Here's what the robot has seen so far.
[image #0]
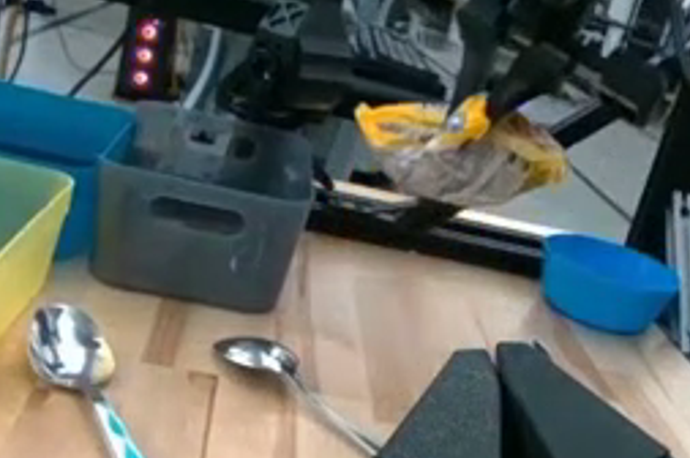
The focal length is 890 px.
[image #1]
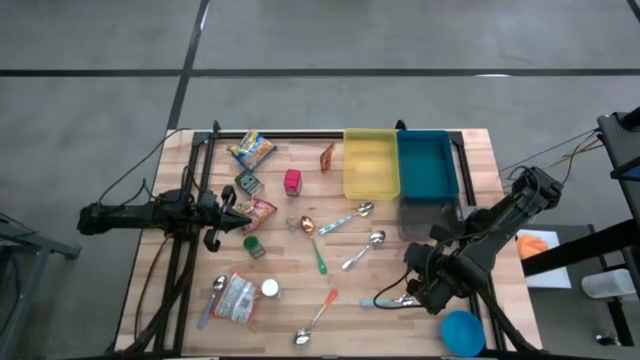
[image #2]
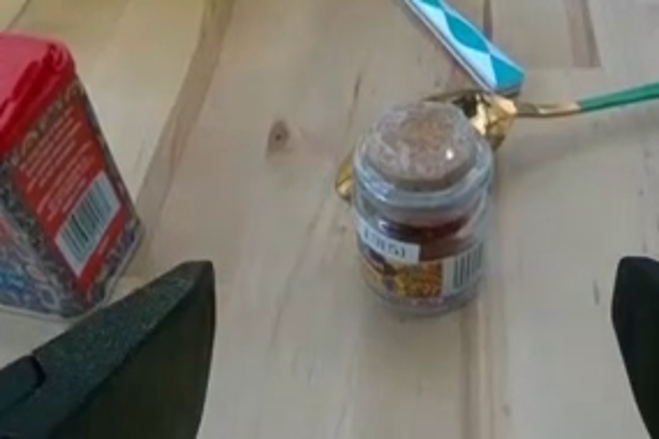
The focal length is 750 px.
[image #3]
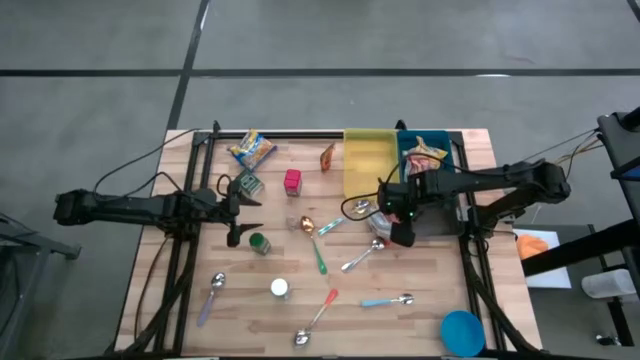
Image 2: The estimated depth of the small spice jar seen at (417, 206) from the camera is 20.0 cm.
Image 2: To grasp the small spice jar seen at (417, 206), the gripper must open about 3.8 cm.
